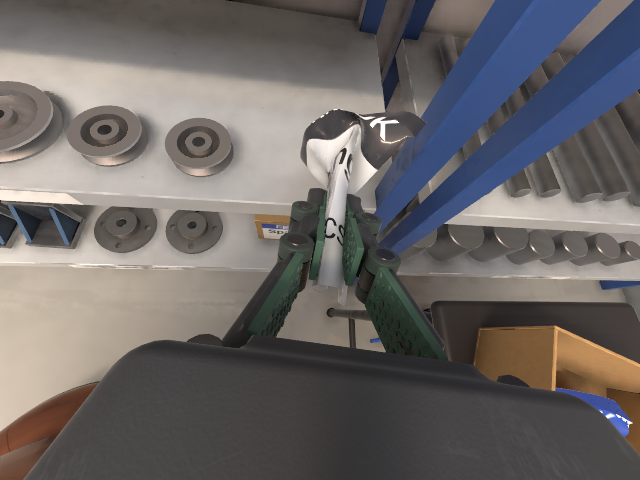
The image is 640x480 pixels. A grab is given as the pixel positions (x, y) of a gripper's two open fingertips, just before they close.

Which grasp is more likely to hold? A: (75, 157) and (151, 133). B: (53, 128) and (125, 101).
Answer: A

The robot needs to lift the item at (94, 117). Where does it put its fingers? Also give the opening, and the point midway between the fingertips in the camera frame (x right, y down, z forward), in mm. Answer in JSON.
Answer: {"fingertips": [[76, 156], [145, 123]], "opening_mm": 90, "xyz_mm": [-268, -130, 323]}

